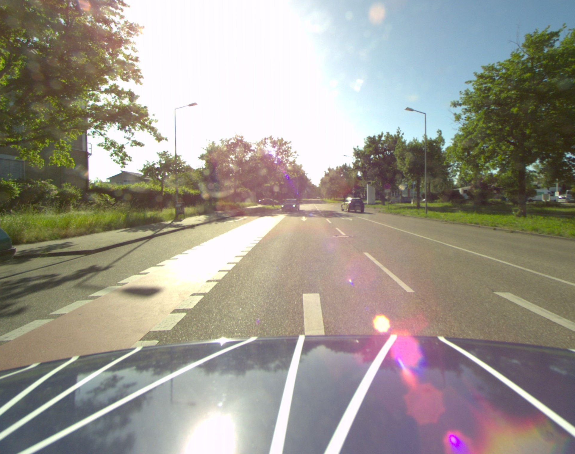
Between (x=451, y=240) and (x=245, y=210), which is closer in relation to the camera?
(x=451, y=240)

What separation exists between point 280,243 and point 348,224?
7766 mm

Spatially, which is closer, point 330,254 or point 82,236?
point 330,254

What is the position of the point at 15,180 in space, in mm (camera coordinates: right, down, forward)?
(-19051, -3376, 19916)

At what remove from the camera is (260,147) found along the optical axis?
3982 cm

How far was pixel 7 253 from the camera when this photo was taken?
22.1 ft

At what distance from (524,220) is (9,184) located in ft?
93.2

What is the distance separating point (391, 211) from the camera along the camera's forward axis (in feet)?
86.0

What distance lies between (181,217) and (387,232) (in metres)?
15.2

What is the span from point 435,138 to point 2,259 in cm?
2852

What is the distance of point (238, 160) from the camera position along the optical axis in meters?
48.8

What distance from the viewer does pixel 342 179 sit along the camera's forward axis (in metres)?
71.2

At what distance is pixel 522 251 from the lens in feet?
26.8

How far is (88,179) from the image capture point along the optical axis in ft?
86.0

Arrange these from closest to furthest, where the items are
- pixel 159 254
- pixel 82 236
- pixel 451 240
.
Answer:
pixel 159 254
pixel 451 240
pixel 82 236

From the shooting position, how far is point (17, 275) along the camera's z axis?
23.2 feet

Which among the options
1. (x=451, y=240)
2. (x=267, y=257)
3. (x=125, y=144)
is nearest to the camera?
(x=267, y=257)

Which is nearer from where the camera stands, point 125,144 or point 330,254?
point 330,254

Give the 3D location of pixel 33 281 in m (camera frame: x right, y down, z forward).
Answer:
(-5.71, 1.19, 6.63)

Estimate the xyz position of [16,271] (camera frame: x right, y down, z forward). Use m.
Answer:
(-6.84, 1.08, 7.42)

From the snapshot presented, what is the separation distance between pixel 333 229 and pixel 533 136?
10046mm

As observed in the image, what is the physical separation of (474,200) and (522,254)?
2788cm

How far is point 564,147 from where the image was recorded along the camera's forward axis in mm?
10899
